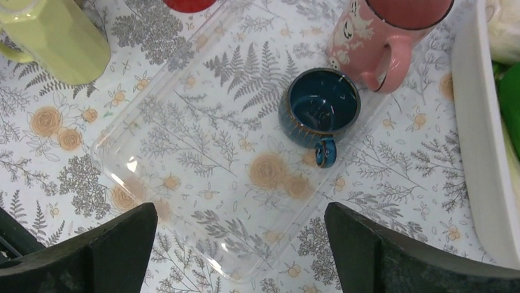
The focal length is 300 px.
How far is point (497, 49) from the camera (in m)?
0.327
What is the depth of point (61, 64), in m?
0.347
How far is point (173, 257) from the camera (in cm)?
35.5
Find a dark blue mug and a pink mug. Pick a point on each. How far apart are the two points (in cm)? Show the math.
Dark blue mug: at (320, 99), depth ≈ 37.5 cm
Pink mug: at (382, 27), depth ≈ 27.5 cm
Difference in the image plane ≈ 5.3 cm
Depth difference = 37.5 − 27.5 = 10.0 cm
Total distance = √(difference in the image plane² + depth difference²) = √(5.3² + 10.0²) = 11.3 cm
